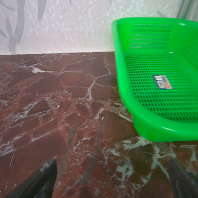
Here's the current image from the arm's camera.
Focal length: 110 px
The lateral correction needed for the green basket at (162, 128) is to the right.
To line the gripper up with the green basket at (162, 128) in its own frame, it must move 1.8 cm up.
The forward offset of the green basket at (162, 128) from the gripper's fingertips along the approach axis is 2.0 cm.
